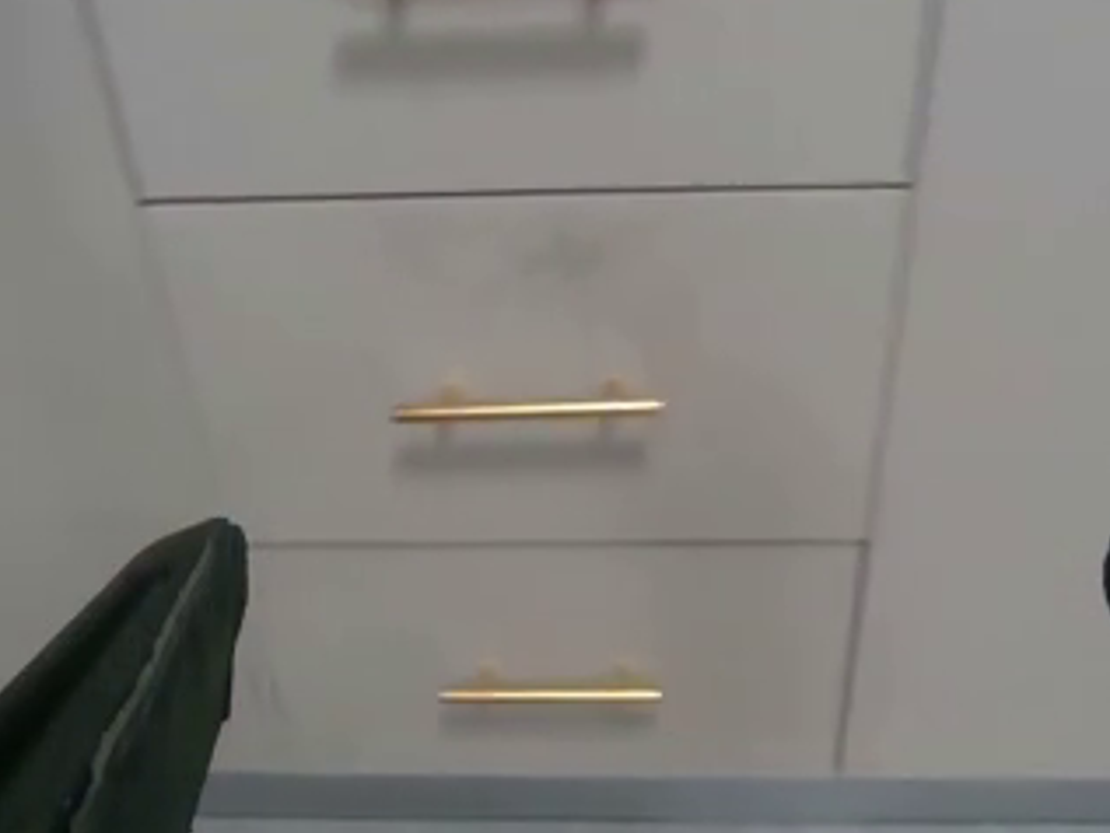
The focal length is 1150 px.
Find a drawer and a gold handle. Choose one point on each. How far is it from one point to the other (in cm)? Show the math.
Drawer: pixel (719, 71), depth ~ 54.2 cm
Gold handle: pixel (484, 687), depth ~ 78.7 cm
Difference across the image ~ 34.2 cm
Depth difference = 78.7 - 54.2 = 24.5 cm
Straight-line distance = sqrt(difference across the image**2 + depth difference**2) = sqrt(34.2**2 + 24.5**2) = 42.1 cm
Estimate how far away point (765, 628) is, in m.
0.739
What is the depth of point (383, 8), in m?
0.531
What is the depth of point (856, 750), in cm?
80.4
